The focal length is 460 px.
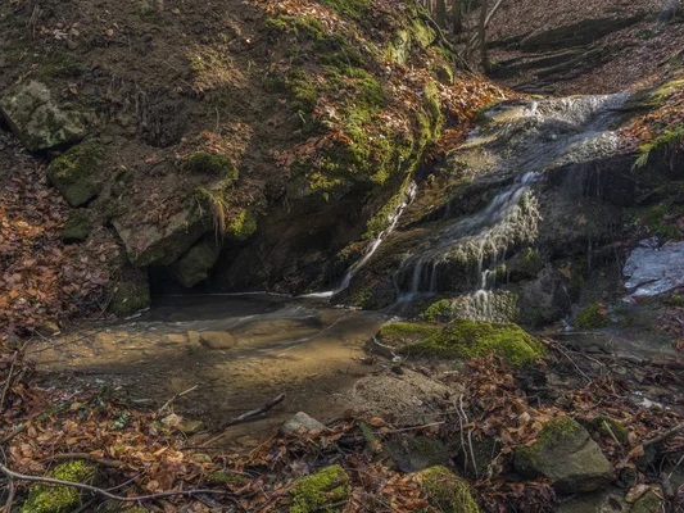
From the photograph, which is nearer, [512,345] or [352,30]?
[512,345]

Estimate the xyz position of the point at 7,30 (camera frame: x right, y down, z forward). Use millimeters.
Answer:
(-6461, -4369, 8944)

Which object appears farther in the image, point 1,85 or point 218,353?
point 1,85

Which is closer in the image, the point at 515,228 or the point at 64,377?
the point at 64,377

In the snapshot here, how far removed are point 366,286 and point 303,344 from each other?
237cm

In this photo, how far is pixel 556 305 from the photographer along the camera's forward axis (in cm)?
685

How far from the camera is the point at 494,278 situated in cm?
738

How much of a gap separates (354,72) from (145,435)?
26.4 feet

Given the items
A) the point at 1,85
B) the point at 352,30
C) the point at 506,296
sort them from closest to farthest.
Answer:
the point at 506,296
the point at 1,85
the point at 352,30

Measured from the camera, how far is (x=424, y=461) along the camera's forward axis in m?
3.49

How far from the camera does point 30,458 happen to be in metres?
3.40

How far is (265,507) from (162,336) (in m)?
3.77

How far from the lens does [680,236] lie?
23.4ft

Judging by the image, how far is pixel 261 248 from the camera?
8.42m

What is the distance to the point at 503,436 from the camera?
358 centimetres

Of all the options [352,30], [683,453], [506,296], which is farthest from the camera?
[352,30]

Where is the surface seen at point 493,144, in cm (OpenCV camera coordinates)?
(344, -255, 1054)

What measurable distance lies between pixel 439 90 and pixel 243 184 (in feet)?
21.4

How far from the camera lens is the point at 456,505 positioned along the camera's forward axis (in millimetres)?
3050

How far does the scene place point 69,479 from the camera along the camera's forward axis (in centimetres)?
309

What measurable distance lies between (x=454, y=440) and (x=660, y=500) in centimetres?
142

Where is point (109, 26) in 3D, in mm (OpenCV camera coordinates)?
(-4531, -4493, 9049)

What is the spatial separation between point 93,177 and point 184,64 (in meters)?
2.76
